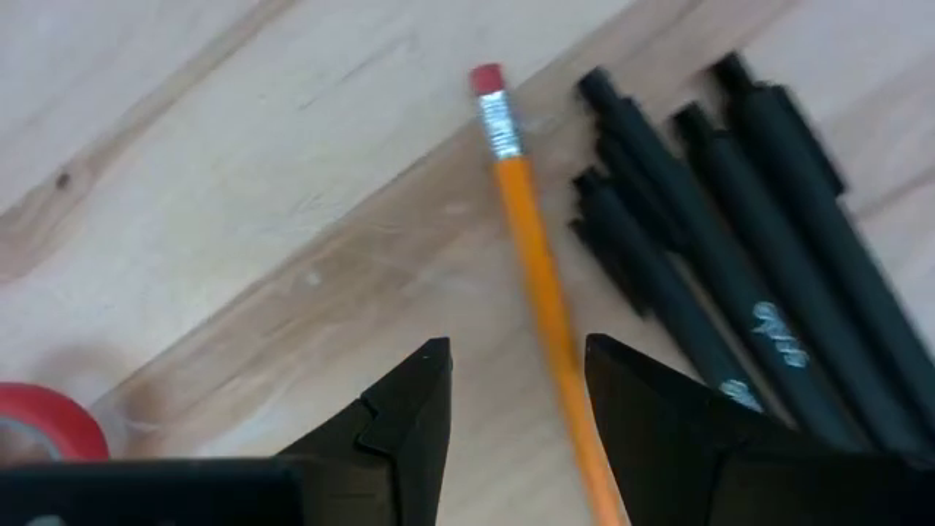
Q1. Specify the displacement of the fingertips to the spot @ x=53, y=424, resolved along the gripper's left-right, up-down and forward-back axes.
A1. Left by 103 mm, then down by 13 mm, then back by 10 mm

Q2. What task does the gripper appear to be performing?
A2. The gripper appears to be moving into position to pick up the orange pencil.

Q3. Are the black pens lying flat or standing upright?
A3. The black pens are lying flat on the surface.

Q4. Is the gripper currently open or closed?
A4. The gripper is open, with a visible gap between its two jaws.

